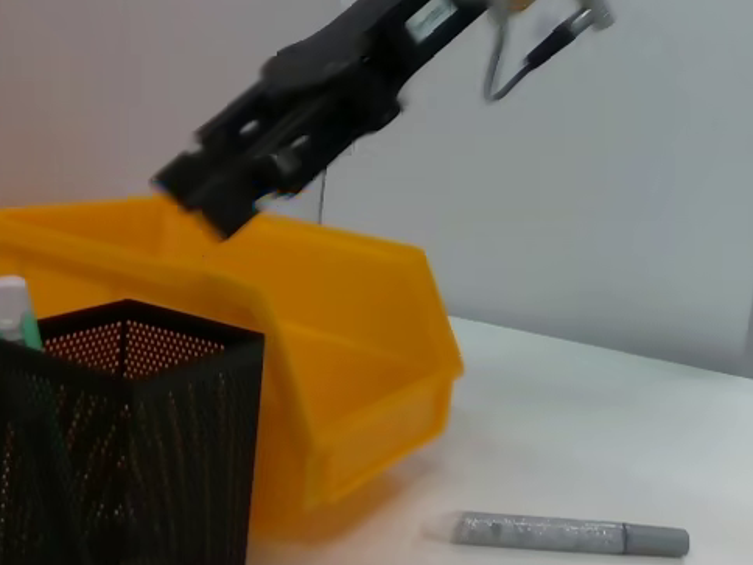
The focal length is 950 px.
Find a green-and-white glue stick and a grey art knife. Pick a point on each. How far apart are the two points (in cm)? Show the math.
Green-and-white glue stick: at (10, 308), depth ≈ 33.8 cm
Grey art knife: at (570, 536), depth ≈ 45.4 cm
Difference in the image plane ≈ 24.1 cm
Depth difference = 45.4 − 33.8 = 11.6 cm
Total distance = √(difference in the image plane² + depth difference²) = √(24.1² + 11.6²) = 26.7 cm
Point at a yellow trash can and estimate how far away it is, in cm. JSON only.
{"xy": [352, 355], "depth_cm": 53.4}
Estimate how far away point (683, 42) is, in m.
0.793
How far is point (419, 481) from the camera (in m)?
0.513
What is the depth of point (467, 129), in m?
0.854
